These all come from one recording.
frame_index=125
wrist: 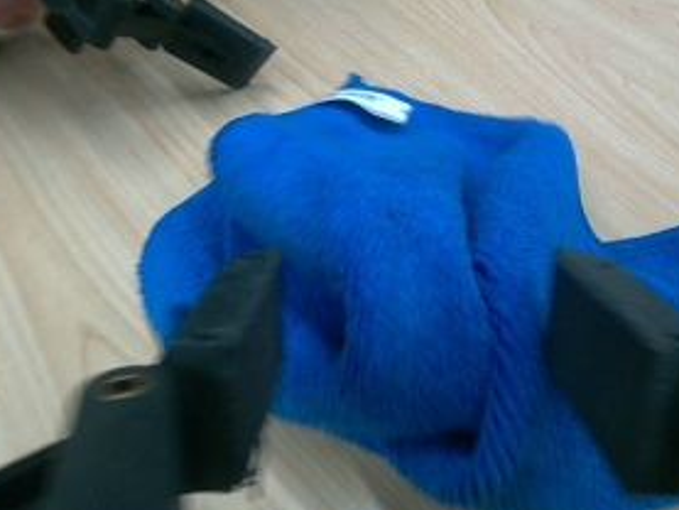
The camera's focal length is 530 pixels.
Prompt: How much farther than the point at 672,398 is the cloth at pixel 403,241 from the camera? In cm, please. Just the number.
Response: 3.5

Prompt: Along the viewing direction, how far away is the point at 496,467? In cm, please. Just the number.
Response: 9.6

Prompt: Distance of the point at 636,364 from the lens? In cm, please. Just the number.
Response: 6.9

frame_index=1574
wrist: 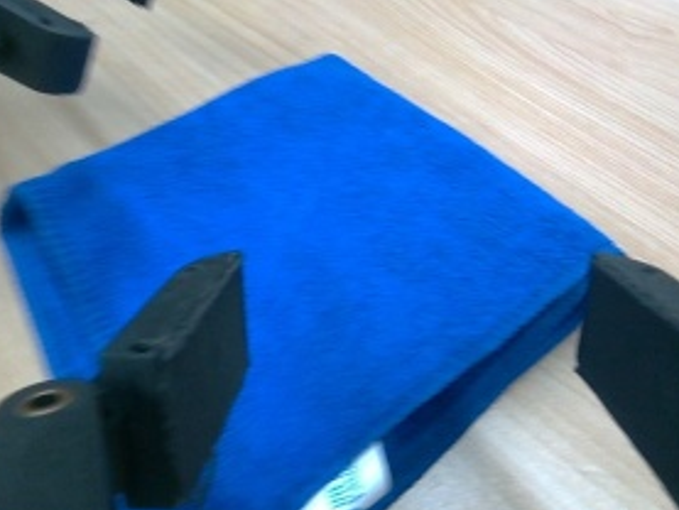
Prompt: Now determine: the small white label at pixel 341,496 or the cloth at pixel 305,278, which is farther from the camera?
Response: cloth

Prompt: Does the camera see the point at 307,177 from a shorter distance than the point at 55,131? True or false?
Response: True.

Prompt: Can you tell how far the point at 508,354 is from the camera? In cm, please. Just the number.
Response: 14.5

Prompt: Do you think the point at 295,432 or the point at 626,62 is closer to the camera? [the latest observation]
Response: point at 295,432

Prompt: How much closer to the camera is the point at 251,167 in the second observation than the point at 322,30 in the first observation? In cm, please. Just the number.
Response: 6.8

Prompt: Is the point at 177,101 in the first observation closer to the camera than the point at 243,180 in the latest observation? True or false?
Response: False.

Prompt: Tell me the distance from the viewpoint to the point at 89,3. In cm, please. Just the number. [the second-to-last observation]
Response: 18.9

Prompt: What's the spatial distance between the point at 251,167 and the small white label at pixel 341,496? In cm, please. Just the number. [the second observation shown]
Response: 11.1

